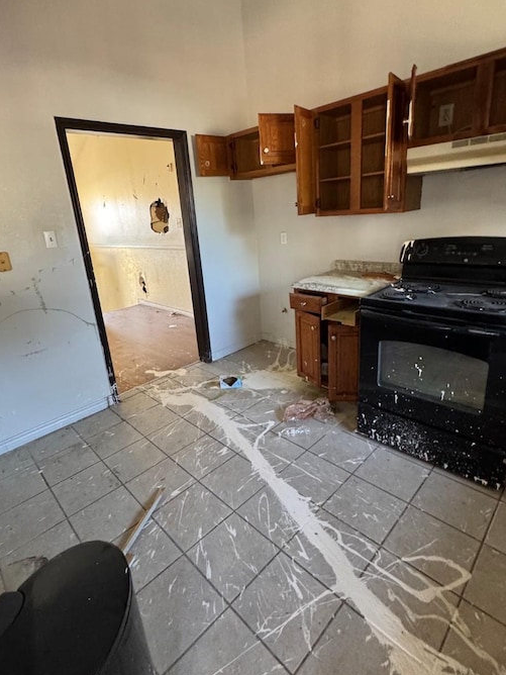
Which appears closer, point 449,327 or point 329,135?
point 449,327

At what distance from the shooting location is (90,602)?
0.83 metres

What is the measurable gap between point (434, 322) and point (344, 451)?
2.98 feet

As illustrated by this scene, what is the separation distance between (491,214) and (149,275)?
4.55 m

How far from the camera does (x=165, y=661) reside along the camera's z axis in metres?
1.28

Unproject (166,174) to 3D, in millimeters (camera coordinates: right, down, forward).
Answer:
(-1120, -2105, 4452)

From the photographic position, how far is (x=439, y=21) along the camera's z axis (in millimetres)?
2082

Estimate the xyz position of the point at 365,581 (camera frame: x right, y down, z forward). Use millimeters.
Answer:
(437, 952, 1495)

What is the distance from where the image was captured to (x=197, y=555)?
5.34 ft

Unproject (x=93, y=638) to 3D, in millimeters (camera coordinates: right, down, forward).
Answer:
(-334, 622, 775)

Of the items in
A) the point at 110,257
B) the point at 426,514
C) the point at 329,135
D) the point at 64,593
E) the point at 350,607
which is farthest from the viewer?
the point at 110,257

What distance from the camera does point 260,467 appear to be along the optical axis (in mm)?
2115

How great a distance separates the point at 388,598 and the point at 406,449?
875 mm

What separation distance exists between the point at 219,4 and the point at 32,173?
2.20 metres

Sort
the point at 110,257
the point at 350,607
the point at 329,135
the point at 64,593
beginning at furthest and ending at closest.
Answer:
1. the point at 110,257
2. the point at 329,135
3. the point at 350,607
4. the point at 64,593

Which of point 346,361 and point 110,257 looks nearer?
point 346,361

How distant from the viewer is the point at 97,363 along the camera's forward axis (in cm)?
275

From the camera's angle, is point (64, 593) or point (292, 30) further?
point (292, 30)

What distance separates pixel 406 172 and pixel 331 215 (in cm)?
69

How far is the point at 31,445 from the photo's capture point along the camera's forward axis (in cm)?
246

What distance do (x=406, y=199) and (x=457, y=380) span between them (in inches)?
45.9

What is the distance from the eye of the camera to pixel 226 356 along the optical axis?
365 centimetres

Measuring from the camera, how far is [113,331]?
15.6 feet
